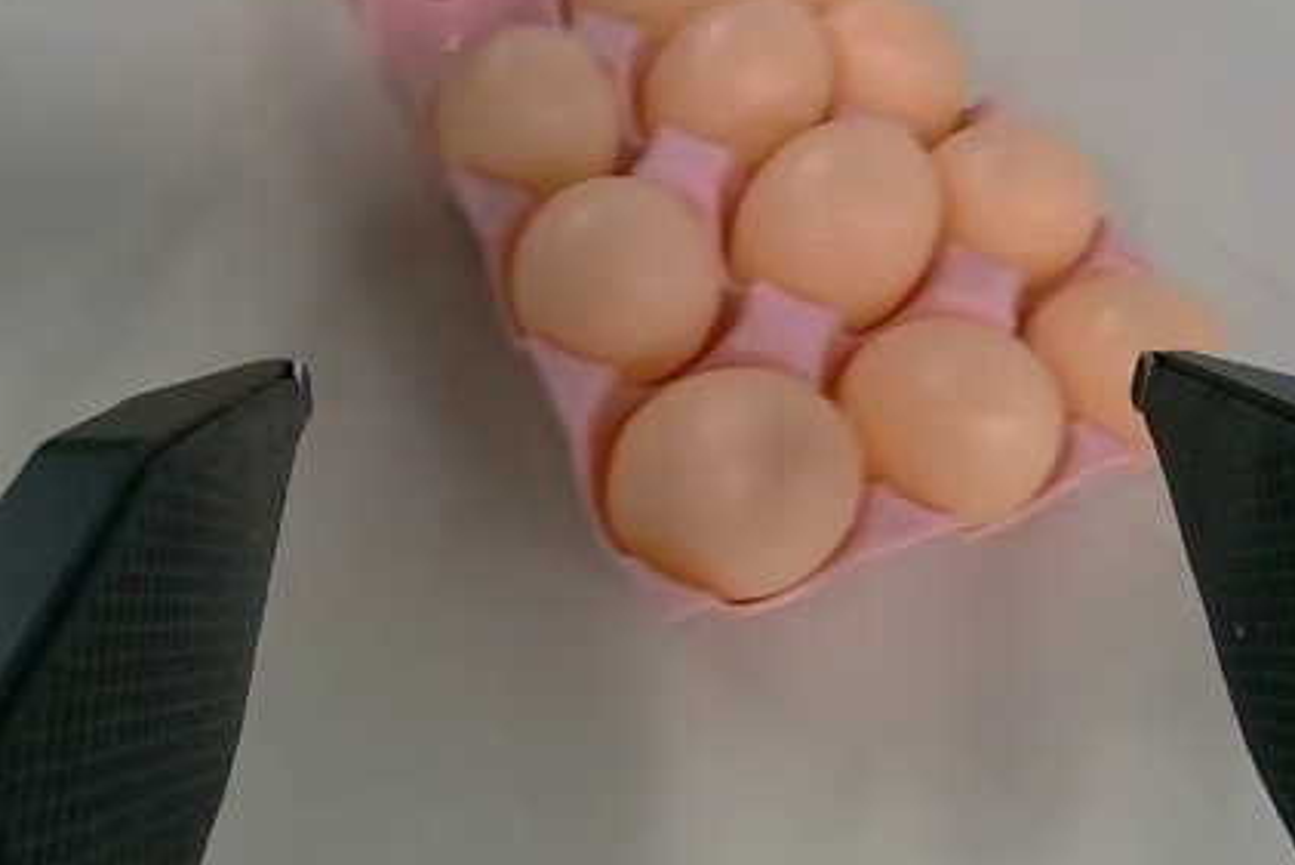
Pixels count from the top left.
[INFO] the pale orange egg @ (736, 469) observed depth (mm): 198
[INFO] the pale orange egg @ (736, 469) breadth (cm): 4.1
